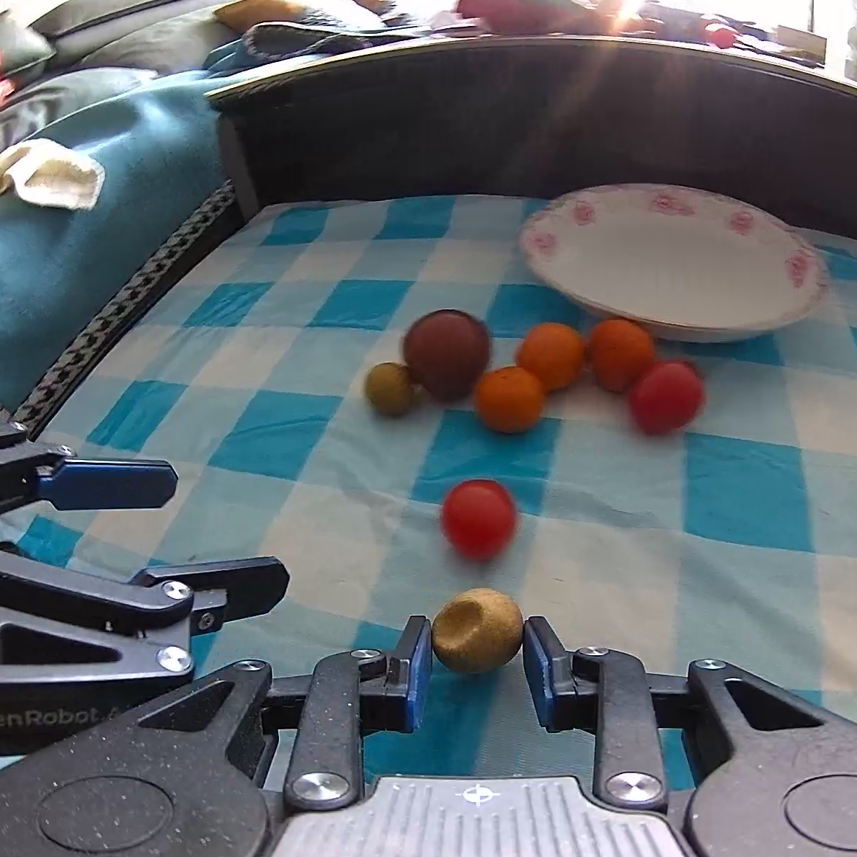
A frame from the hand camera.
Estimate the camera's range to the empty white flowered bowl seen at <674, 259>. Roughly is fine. 11 inches
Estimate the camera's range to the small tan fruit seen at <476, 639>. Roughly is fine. 5 inches
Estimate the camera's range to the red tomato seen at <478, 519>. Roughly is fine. 7 inches
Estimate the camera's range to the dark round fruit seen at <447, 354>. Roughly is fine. 9 inches
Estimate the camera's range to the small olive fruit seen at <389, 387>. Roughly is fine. 9 inches
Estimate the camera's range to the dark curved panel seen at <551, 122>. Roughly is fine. 12 inches
